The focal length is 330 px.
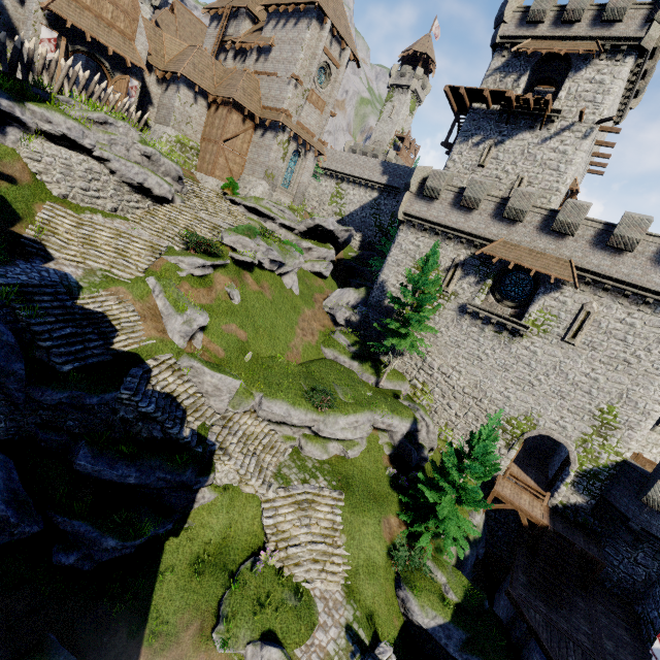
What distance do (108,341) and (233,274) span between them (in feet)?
30.3

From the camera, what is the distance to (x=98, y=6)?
21.8 meters

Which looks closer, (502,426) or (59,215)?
(59,215)

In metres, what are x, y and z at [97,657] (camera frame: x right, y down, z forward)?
(-7.31, 10.29, 10.37)

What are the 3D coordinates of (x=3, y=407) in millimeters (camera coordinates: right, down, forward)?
(-10849, 2588, 10969)

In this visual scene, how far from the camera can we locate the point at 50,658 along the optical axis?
9.46 meters

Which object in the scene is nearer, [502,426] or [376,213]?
[502,426]

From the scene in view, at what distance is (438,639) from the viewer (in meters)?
14.2

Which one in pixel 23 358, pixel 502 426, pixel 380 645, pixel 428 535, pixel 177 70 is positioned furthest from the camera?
pixel 177 70

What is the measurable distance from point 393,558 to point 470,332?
1522 centimetres

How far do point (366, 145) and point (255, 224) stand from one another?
4435 centimetres

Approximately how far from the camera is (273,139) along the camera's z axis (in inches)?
1169

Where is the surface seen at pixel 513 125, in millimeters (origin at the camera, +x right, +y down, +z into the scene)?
(15011, -16787, 27062)

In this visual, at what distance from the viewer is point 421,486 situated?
17.1 m

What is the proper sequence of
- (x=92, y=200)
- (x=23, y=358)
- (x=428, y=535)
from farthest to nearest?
1. (x=92, y=200)
2. (x=428, y=535)
3. (x=23, y=358)

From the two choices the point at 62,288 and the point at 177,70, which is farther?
the point at 177,70

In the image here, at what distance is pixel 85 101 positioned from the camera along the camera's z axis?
59.4 ft

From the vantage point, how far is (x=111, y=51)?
2253 cm

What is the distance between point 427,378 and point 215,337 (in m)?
15.6

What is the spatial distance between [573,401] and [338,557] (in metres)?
17.0

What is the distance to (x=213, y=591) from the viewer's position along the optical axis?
12.2 metres

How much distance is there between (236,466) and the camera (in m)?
14.8

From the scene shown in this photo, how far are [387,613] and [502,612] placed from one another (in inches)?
307
